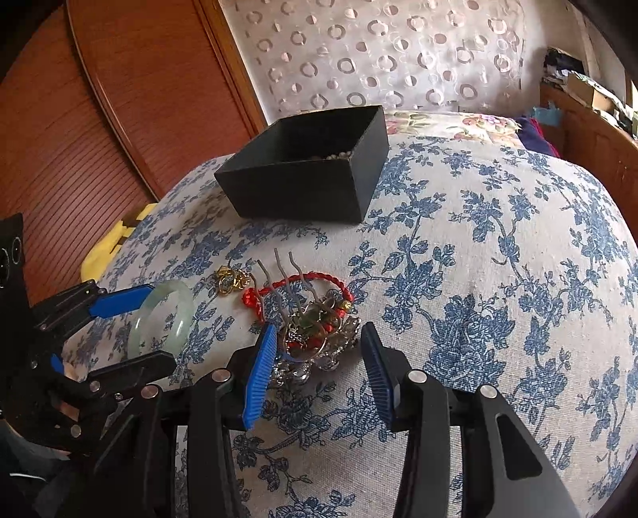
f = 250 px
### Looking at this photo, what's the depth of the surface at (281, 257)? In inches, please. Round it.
Close to 7 in.

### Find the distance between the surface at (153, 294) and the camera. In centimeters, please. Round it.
16 cm or so.

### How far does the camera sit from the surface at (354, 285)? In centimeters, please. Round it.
Roughly 15 cm from the viewpoint.

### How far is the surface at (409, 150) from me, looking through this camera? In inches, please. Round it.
Roughly 9 in.

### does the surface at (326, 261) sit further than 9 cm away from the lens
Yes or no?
Yes.

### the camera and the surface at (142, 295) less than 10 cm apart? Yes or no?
No.

